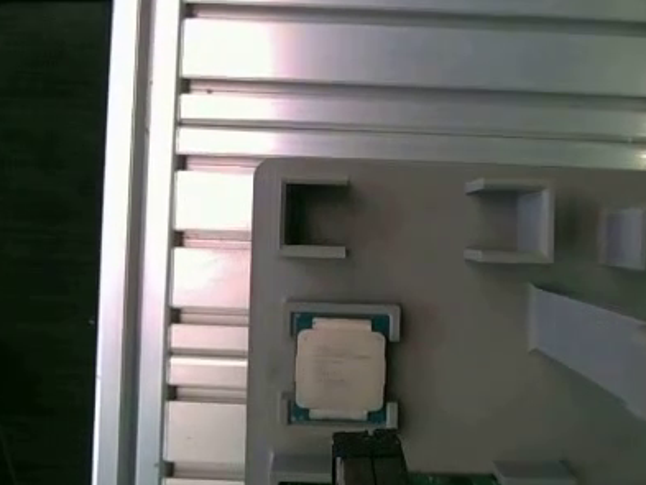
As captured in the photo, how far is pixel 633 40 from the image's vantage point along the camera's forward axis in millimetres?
334

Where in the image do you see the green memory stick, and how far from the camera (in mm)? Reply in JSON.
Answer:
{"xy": [456, 482], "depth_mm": 328}

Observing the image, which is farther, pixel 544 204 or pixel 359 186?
pixel 359 186

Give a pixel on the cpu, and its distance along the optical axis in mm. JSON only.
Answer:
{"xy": [341, 367], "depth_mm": 319}

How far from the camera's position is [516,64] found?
0.335 m

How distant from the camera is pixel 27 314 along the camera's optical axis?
119.2cm

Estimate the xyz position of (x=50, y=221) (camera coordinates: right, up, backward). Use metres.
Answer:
(-0.497, 0.040, -1.191)

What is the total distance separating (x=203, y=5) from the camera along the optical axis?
338mm

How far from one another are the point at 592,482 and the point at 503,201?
0.492 feet

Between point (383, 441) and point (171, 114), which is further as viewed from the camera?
point (171, 114)

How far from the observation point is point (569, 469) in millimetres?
336

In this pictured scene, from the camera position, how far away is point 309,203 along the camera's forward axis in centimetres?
33.3

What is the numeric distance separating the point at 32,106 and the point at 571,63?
1.096m

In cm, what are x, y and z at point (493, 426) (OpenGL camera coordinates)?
(8.7, -9.3, -33.5)

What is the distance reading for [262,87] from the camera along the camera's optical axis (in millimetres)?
339

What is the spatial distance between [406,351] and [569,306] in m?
0.087

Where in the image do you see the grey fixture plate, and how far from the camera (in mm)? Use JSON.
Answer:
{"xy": [464, 313], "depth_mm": 333}

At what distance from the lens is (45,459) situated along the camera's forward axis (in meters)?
1.196

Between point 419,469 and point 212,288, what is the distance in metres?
0.140

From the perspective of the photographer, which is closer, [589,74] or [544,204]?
[544,204]
